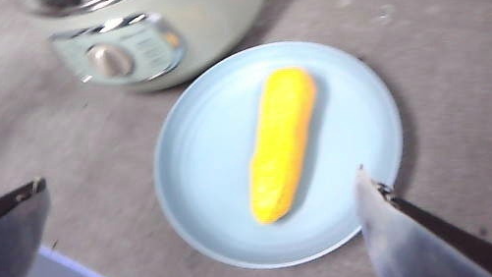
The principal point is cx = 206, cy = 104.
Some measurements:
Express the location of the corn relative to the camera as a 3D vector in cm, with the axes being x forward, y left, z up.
(35.1, -6.6, 0.7)
